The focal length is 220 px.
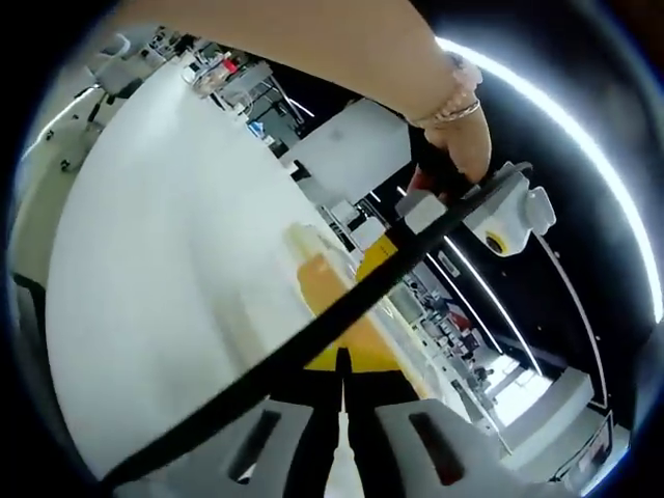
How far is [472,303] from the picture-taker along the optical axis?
14.407 ft

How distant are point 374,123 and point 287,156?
153.2cm

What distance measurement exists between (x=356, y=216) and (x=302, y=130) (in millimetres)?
2003

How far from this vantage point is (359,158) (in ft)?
10.046

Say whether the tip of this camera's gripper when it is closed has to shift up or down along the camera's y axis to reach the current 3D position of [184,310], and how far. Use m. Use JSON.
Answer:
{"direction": "up", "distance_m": 0.023}

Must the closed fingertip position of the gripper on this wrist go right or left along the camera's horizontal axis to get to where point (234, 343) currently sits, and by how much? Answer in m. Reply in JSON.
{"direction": "left", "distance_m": 0.080}

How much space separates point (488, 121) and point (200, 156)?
8.844ft

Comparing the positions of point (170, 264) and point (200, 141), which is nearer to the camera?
point (170, 264)

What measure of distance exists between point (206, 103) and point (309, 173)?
8.202 ft

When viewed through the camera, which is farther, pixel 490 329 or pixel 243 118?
pixel 490 329

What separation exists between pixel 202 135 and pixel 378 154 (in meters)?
3.304

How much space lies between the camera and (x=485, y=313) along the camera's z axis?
426.6 centimetres

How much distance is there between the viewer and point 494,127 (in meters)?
1.704

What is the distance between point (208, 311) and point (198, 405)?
63 millimetres

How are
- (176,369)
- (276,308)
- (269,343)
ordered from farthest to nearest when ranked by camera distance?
(276,308) → (269,343) → (176,369)

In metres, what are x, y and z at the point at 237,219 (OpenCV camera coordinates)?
(-0.133, -0.042, 0.246)

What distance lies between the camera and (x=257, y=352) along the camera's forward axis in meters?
0.129

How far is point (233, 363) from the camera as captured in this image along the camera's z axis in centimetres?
10.4

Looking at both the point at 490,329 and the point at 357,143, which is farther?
the point at 490,329

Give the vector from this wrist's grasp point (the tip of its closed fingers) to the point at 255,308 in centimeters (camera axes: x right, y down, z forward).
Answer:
(-8.3, -1.1, 3.5)

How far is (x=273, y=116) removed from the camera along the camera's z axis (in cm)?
430.1

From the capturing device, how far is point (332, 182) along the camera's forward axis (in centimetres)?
311.8

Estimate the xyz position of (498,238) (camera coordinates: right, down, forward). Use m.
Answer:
(0.143, -0.014, 0.167)

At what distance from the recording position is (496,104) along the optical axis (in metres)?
1.421

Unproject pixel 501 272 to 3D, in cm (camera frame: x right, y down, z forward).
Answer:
(302.8, 36.3, 343.1)

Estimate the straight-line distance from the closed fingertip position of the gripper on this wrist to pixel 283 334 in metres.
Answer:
0.077

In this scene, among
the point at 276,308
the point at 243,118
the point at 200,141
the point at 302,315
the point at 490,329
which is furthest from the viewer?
the point at 490,329
